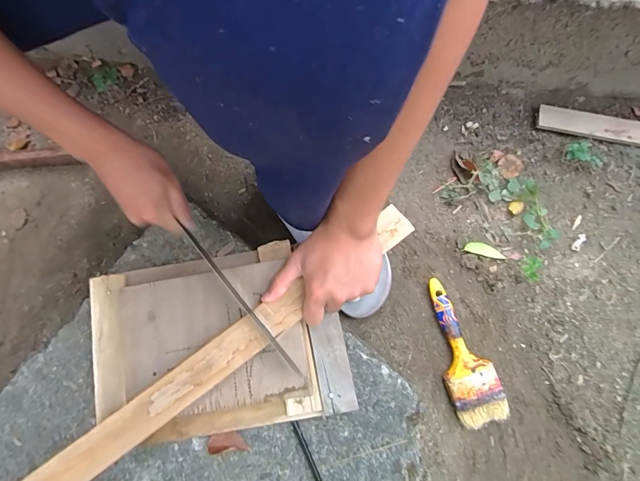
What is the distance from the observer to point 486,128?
598 mm

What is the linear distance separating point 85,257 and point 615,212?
2.778 feet

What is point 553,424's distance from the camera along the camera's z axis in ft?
1.611

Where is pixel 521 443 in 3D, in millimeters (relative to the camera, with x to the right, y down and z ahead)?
(281, 281, 494)

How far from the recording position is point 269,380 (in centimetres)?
41.3

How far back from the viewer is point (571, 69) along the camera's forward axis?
0.540 m

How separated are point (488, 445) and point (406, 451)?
0.157 m

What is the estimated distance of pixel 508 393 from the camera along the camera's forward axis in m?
0.509

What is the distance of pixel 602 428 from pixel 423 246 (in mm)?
337

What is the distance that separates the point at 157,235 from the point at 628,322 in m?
0.682

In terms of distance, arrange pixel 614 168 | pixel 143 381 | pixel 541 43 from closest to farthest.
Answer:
pixel 143 381, pixel 541 43, pixel 614 168

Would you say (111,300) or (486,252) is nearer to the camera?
(111,300)

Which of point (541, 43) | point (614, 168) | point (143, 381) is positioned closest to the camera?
point (143, 381)

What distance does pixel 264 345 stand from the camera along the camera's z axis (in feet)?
1.332

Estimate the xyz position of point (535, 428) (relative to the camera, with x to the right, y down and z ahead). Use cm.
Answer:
(30.0, 26.2, 49.5)

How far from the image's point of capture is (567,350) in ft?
1.679

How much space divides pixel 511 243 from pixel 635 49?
1.008ft

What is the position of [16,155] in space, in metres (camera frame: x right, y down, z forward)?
(-0.505, -0.141, 0.592)

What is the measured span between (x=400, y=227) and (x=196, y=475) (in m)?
0.390

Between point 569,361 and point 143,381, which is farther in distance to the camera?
point 569,361

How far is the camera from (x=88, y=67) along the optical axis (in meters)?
0.666

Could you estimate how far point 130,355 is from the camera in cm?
42.8

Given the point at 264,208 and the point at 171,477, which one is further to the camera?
the point at 264,208
